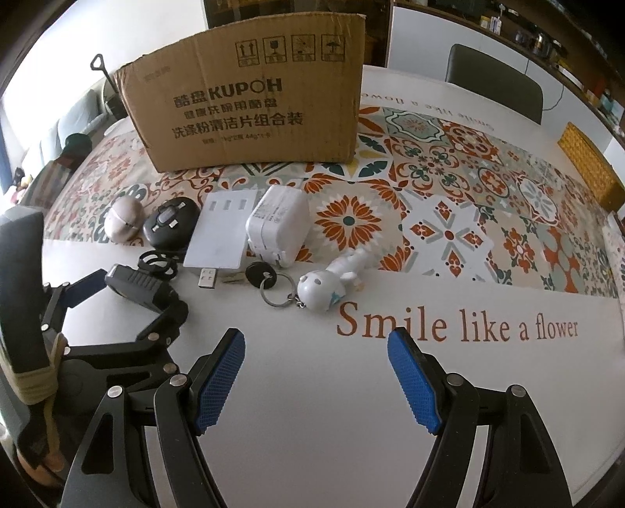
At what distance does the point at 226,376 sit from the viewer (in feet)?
0.286

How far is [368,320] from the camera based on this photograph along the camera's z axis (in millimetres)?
156

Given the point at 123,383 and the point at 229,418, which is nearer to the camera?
the point at 123,383

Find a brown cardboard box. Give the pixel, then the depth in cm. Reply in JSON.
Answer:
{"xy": [250, 106], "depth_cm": 16.6}

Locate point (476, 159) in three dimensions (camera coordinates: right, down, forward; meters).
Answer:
(0.214, -0.147, 0.245)

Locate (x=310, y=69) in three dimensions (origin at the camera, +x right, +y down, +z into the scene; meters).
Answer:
(-0.004, -0.150, 0.135)

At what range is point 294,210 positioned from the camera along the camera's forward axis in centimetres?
14.5

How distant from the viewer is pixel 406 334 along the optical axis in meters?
0.099

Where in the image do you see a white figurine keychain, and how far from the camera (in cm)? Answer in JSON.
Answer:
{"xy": [328, 285], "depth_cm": 14.1}

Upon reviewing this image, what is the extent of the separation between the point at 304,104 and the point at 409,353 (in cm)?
19.2

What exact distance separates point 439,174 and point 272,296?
0.704 feet

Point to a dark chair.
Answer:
(492, 82)

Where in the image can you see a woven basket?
[586,168]

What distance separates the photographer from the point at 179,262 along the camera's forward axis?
0.587 feet

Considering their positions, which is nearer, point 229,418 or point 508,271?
point 229,418

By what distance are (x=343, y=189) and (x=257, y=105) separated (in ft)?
0.359

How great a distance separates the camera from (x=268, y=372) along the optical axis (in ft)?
0.465

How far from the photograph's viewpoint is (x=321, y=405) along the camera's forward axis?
0.433 feet

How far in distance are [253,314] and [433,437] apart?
151mm

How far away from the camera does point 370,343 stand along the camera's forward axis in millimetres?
149
